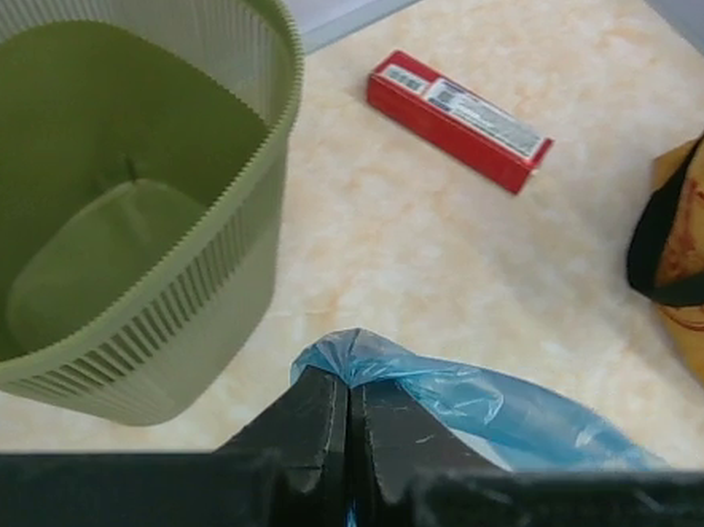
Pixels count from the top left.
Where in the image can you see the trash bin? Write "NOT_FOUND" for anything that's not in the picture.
(69, 172)
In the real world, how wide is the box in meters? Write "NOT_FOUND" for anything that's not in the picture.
0.063
